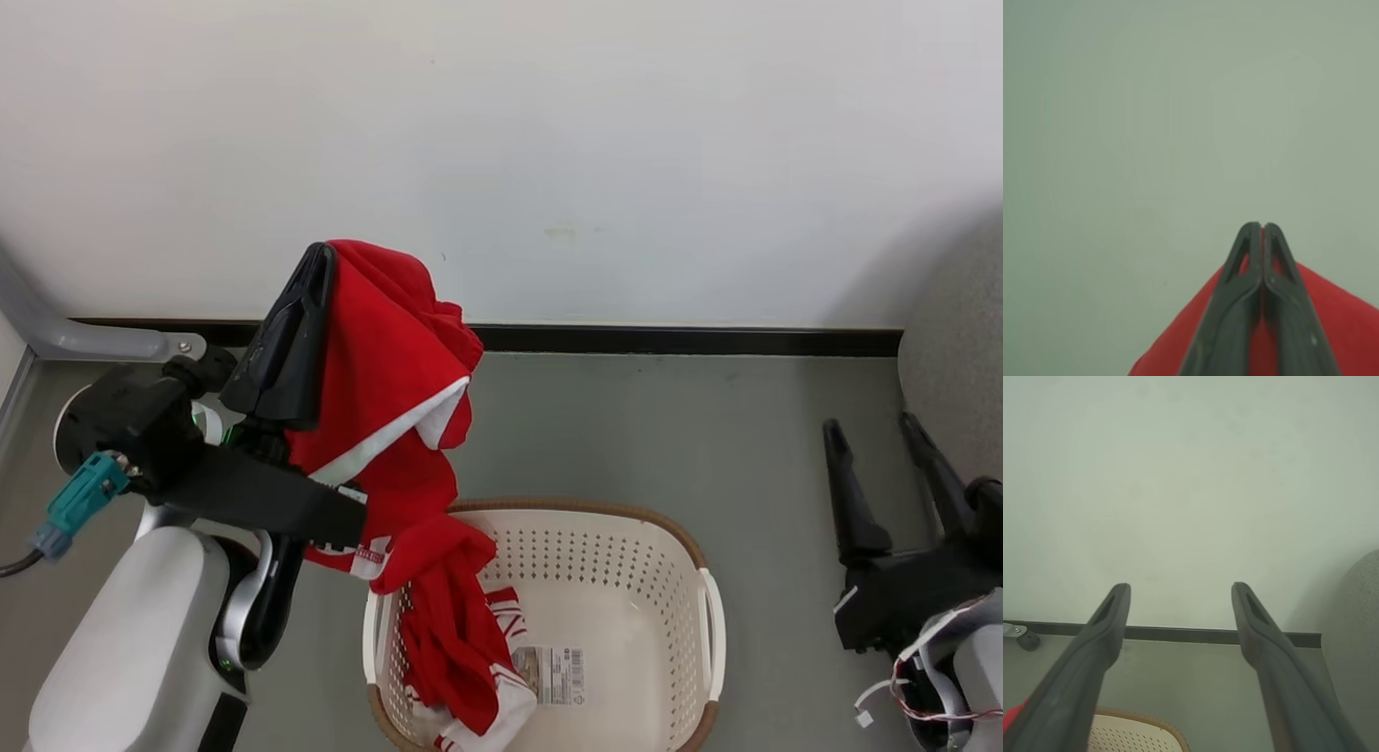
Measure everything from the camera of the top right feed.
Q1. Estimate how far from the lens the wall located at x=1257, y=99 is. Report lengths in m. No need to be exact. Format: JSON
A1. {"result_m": 0.48}

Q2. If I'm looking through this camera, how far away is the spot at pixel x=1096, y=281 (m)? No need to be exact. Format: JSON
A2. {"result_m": 0.51}

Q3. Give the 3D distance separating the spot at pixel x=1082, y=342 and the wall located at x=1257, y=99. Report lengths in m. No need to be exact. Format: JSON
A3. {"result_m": 0.45}

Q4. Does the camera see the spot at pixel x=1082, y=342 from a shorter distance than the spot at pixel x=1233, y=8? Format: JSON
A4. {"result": false}

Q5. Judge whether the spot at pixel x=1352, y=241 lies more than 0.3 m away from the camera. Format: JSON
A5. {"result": true}

